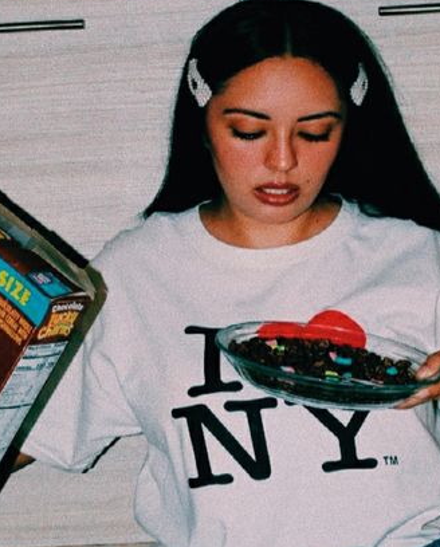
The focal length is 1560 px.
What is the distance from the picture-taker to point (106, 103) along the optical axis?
1709mm

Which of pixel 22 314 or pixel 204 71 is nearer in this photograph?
pixel 22 314

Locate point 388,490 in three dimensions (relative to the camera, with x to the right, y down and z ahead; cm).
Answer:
(16, 20, 145)

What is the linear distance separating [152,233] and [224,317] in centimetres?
13

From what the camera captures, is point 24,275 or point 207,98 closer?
point 24,275

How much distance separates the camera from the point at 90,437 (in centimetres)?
155

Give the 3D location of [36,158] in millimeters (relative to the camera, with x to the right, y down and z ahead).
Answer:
(-199, -124, 1717)

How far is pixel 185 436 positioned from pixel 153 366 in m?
0.08

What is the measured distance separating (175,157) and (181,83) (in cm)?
8

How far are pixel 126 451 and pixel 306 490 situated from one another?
1.15ft

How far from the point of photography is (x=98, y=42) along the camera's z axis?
1703 mm

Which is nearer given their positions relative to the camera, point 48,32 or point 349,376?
point 349,376

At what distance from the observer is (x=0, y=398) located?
1.27 metres

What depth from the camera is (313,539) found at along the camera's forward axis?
143cm

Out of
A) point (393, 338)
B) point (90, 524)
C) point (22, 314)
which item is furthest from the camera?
point (90, 524)

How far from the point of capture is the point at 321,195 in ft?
5.30

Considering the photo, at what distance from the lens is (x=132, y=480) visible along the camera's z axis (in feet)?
5.73

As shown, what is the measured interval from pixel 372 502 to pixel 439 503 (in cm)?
7

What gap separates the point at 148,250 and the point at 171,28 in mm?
270

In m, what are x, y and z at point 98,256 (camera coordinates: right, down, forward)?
(-0.12, -0.02, 1.60)

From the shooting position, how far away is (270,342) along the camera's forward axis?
136cm

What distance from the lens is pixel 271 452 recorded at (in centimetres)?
146

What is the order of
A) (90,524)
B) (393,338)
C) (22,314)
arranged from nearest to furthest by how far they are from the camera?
(22,314) → (393,338) → (90,524)
